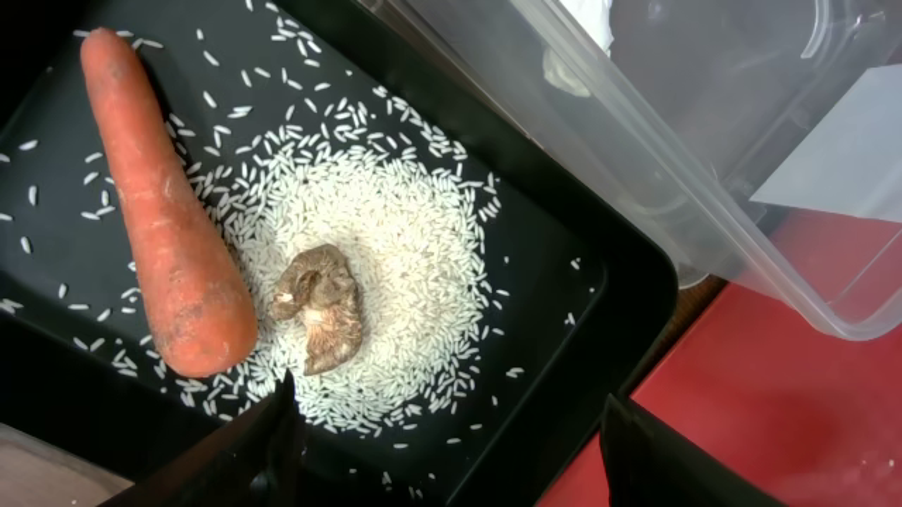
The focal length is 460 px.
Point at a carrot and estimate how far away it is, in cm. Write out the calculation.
Location: (199, 304)
Edges: (123, 41), (217, 371)
Size in the image = √((217 - 123)² + (371 - 41)²) = 343 px
Actual size ≈ 12.4 cm
Depth = focal length × actual size / size in the image = 460 × 12.4 / 343 = 16.6 cm
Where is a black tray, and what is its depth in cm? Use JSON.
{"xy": [102, 414], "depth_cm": 17.4}
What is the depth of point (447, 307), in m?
0.214
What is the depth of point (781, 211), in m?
0.189
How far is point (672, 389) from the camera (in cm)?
24.9
